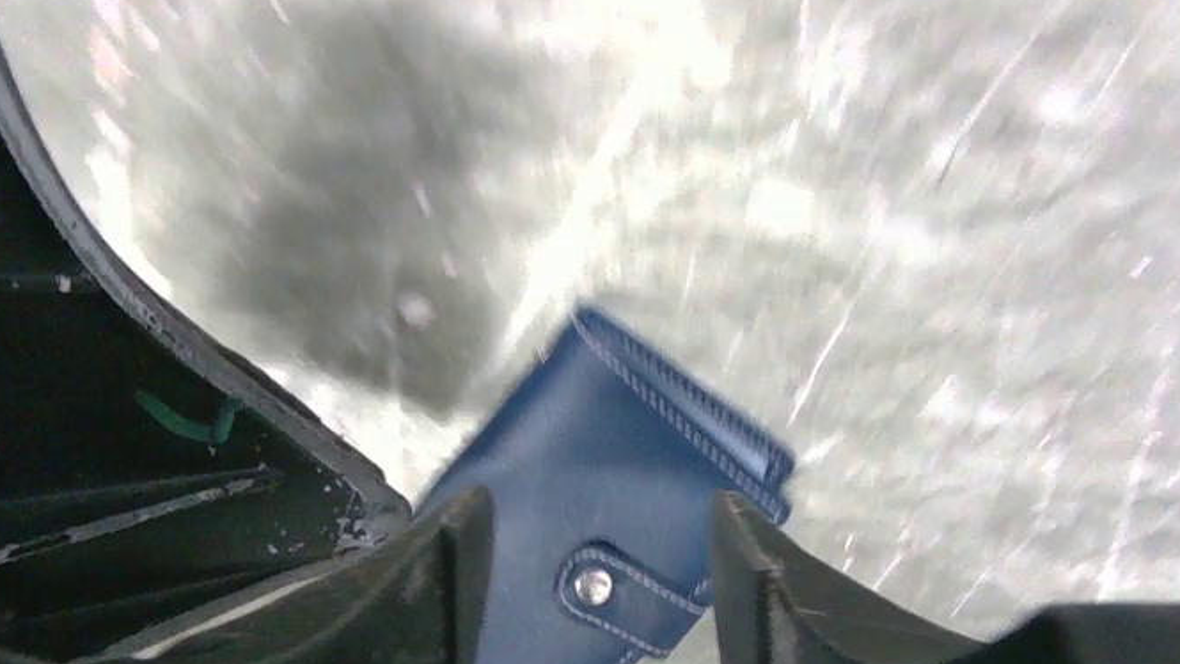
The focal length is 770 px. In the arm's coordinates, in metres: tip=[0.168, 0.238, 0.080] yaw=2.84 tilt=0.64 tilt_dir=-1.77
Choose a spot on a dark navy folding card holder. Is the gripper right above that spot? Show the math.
Dark navy folding card holder: at (607, 451)
Going straight down, the gripper lands at: (623, 440)
Offset right in the image ~ -0.004 m
Offset up in the image ~ -0.002 m
Image right, in the arm's axes = (cos(yaw), sin(yaw)) = (cos(2.84), sin(2.84)) = (-0.955, 0.297)
Image up, in the arm's axes = (-sin(yaw), cos(yaw)) = (-0.297, -0.955)
Move = offset right * image right + offset up * image up = -0.004 * (-0.955, 0.297) + (-0.002) * (-0.297, -0.955) = (0.004, 0.001) m
Goal = tip + move = (0.168, 0.238) + (0.004, 0.001) = (0.172, 0.239) m
Length of the move = sqrt(0.004**2 + 0.001**2) = 0.004 m
Lined up (within 0.02 m)? 0.004 < 0.02, so yes
